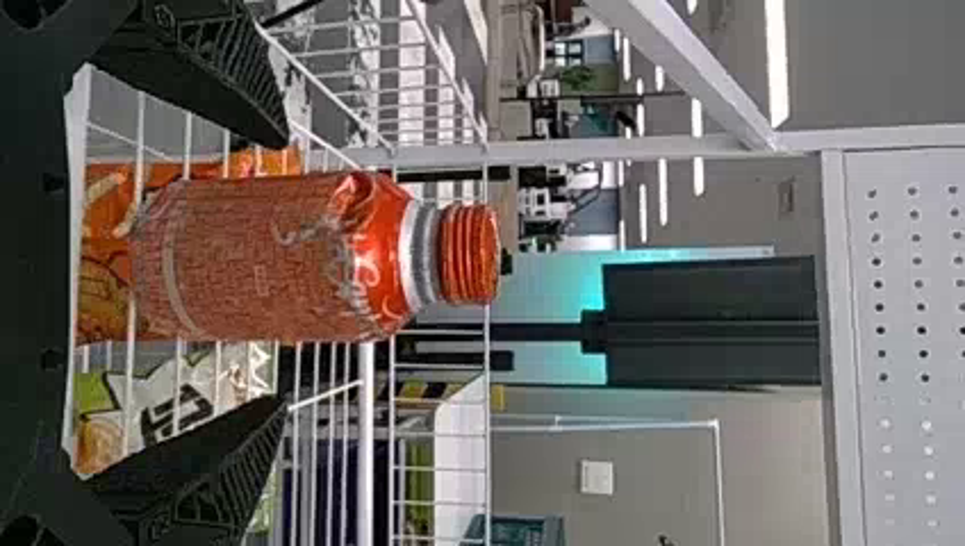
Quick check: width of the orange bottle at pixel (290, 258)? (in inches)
My estimate is 2.3 inches.
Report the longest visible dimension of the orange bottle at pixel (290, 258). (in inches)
It comes to about 5.1 inches.
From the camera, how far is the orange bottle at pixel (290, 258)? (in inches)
Depth: 6.4 inches.
